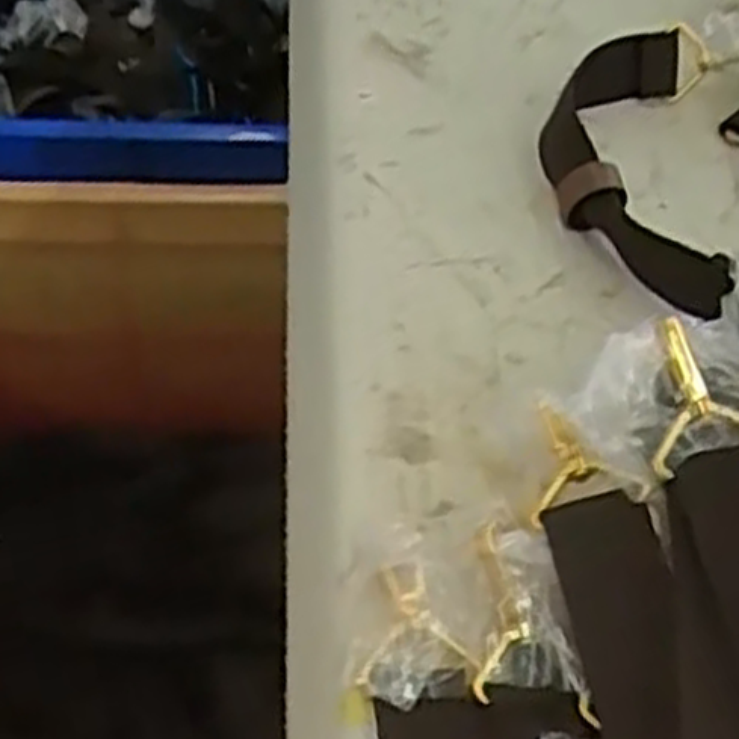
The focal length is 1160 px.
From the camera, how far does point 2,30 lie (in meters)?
1.24

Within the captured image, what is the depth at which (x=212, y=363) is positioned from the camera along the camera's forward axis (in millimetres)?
1212

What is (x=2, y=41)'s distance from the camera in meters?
1.24

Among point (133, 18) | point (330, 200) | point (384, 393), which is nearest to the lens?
point (384, 393)

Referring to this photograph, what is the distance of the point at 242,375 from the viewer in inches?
48.49

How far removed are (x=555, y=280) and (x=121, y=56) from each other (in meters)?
0.84

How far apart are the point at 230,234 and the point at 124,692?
45.1cm

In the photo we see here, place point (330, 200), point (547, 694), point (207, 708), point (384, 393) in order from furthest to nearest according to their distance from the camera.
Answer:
point (207, 708) > point (330, 200) > point (384, 393) > point (547, 694)

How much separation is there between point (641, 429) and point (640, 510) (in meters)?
0.03

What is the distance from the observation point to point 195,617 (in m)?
1.13

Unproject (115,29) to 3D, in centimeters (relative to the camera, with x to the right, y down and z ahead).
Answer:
(-27.9, -37.4, 126.0)

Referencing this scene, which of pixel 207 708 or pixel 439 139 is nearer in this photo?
pixel 439 139

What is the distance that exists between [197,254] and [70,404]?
271 millimetres

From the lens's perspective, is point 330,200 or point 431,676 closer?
point 431,676

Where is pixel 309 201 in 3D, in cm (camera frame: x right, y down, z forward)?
(-3.1, -8.6, 58.8)

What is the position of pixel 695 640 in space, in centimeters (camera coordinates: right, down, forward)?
(10.2, 8.4, 36.4)

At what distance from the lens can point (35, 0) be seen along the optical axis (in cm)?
124.7

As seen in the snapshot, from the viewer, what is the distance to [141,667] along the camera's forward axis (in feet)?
3.67

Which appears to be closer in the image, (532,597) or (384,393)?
(532,597)

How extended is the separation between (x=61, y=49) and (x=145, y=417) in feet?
1.34

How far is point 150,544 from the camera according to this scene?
1.16m

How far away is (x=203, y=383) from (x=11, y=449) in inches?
9.31

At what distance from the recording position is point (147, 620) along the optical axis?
1.14 m
